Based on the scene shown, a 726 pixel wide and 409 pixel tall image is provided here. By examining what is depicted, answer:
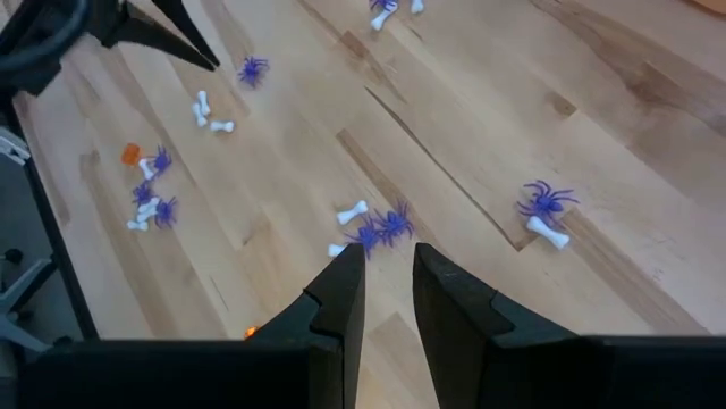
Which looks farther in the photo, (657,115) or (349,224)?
(349,224)

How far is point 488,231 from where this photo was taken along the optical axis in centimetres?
24.0

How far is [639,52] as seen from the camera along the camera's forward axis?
0.221 meters

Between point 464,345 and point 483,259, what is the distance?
0.181m

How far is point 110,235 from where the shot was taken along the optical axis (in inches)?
15.21

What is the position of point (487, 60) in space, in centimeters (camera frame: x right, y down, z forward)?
(8.9, -9.9, 25.7)

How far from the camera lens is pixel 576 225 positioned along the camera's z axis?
22.1 cm

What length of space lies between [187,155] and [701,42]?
397mm

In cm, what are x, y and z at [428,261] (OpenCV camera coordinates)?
(1.7, 1.5, 9.2)

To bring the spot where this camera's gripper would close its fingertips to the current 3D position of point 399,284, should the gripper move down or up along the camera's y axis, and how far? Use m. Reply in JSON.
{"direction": "down", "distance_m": 0.039}

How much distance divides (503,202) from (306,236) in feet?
0.487

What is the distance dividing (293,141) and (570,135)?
8.09 inches

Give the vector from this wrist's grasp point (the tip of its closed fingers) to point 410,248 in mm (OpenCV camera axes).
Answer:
(25, 14, 150)

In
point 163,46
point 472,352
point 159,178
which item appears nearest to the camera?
point 472,352

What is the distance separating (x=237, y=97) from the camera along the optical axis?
0.343 m

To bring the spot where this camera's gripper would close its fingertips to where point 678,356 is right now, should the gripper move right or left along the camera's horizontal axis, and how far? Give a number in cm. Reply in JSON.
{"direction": "right", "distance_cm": 2.0}

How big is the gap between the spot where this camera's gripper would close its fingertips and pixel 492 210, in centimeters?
15.3

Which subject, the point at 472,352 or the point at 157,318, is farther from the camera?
the point at 157,318

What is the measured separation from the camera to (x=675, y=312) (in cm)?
19.7

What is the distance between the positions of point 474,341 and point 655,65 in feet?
0.794

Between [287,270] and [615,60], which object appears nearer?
[615,60]

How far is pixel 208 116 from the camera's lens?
35.5cm

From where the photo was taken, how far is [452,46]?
26.8 cm

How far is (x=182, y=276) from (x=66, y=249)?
185mm

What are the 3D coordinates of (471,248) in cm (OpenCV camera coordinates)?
(7.4, 3.1, 24.3)

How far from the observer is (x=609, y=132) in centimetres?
22.1

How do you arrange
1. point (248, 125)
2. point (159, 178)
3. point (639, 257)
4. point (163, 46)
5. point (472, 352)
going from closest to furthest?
point (472, 352), point (639, 257), point (163, 46), point (248, 125), point (159, 178)
